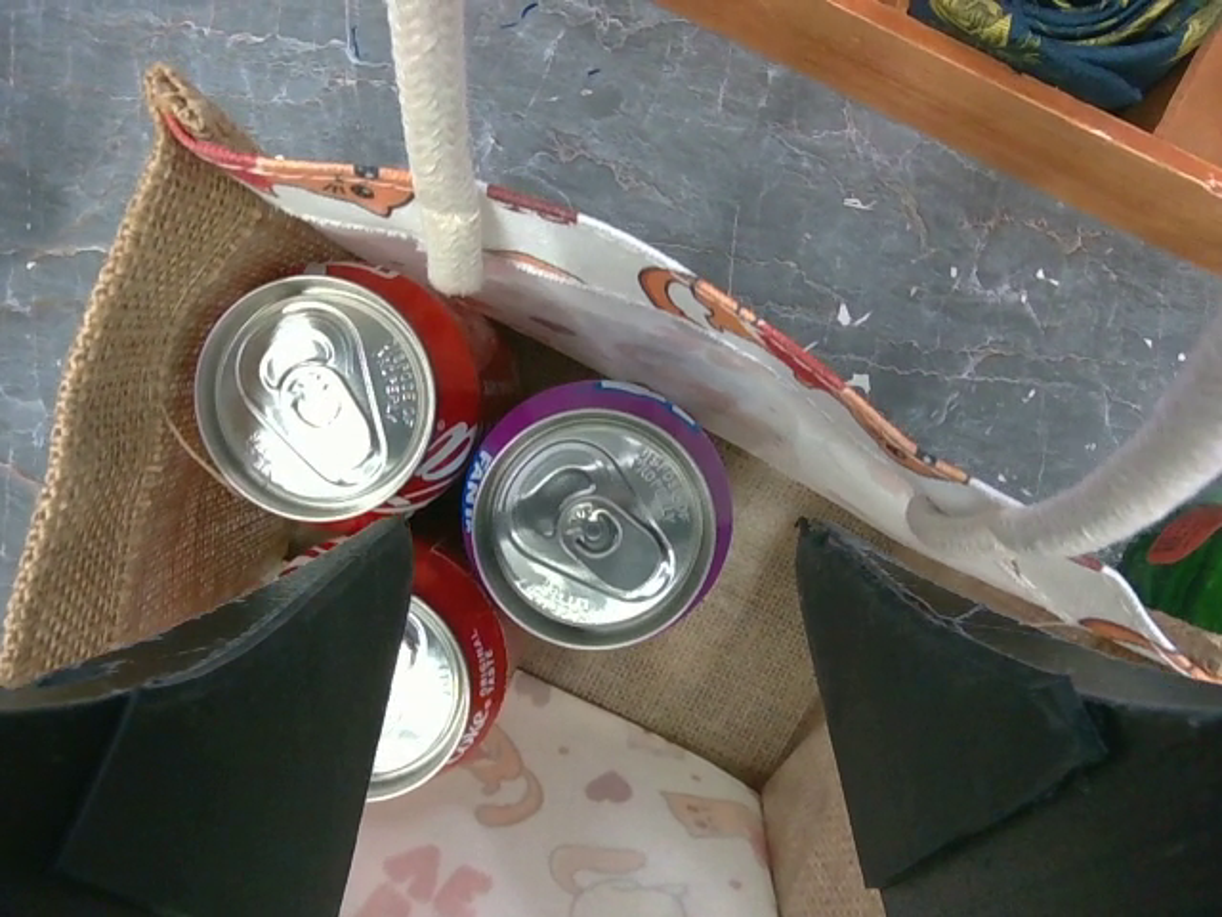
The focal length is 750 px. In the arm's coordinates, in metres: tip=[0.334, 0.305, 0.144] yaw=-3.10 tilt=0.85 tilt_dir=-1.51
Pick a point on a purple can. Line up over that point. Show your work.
Purple can: at (598, 516)
Going straight down, the gripper lands at: (604, 534)
Offset right in the image ≈ -0.001 m
Offset up in the image ≈ 0.004 m
Image right, in the arm's axes = (cos(yaw), sin(yaw)) = (cos(-3.10), sin(-3.10)) = (-0.999, -0.042)
Image up, in the arm's axes = (-sin(yaw), cos(yaw)) = (0.042, -0.999)
Move = offset right × image right + offset up × image up = -0.001 × (-0.999, -0.042) + 0.004 × (0.042, -0.999) = (0.001, -0.004) m
Goal = tip + move = (0.334, 0.305) + (0.001, -0.004) = (0.335, 0.301) m
Length of the move = √(0.001² + (-0.004)²) = 0.004 m
Lined up already (within 0.02 m)? 0.004 < 0.02, so yes
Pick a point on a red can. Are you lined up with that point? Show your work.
Red can: at (317, 398)
Going straight down, the gripper lands at: (604, 534)
Offset right in the image ≈ -0.061 m
Offset up in the image ≈ 0.031 m
Image right, in the arm's axes = (cos(yaw), sin(yaw)) = (cos(-3.10), sin(-3.10)) = (-0.999, -0.042)
Image up, in the arm's axes = (-sin(yaw), cos(yaw)) = (0.042, -0.999)
Move = offset right × image right + offset up × image up = -0.061 × (-0.999, -0.042) + 0.031 × (0.042, -0.999) = (0.062, -0.028) m
Goal = tip + move = (0.334, 0.305) + (0.062, -0.028) = (0.396, 0.277) m
Length of the move = √(0.062² + (-0.028)²) = 0.068 m
Lined up (within 0.02 m)? 0.068 ≥ 0.02, so no
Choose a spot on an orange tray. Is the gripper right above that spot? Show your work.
Orange tray: at (917, 77)
Going straight down, the gripper lands at: (604, 534)
Offset right in the image ≈ 0.097 m
Offset up in the image ≈ 0.133 m
Image right, in the arm's axes = (cos(yaw), sin(yaw)) = (cos(-3.10), sin(-3.10)) = (-0.999, -0.042)
Image up, in the arm's axes = (-sin(yaw), cos(yaw)) = (0.042, -0.999)
Move = offset right × image right + offset up × image up = 0.097 × (-0.999, -0.042) + 0.133 × (0.042, -0.999) = (-0.091, -0.137) m
Goal = tip + move = (0.334, 0.305) + (-0.091, -0.137) = (0.243, 0.168) m
Length of the move = √((-0.091)² + (-0.137)²) = 0.164 m
Lined up (within 0.02 m)? 0.164 ≥ 0.02, so no
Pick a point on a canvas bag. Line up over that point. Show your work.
Canvas bag: at (631, 318)
Going straight down, the gripper lands at: (604, 534)
Offset right in the image ≈ 0.006 m
Offset up in the image ≈ 0.049 m
Image right, in the arm's axes = (cos(yaw), sin(yaw)) = (cos(-3.10), sin(-3.10)) = (-0.999, -0.042)
Image up, in the arm's axes = (-sin(yaw), cos(yaw)) = (0.042, -0.999)
Move = offset right × image right + offset up × image up = 0.006 × (-0.999, -0.042) + 0.049 × (0.042, -0.999) = (-0.004, -0.049) m
Goal = tip + move = (0.334, 0.305) + (-0.004, -0.049) = (0.330, 0.256) m
Length of the move = √((-0.004)² + (-0.049)²) = 0.049 m
Lined up already (within 0.02 m)? 0.049 ≥ 0.02, so no
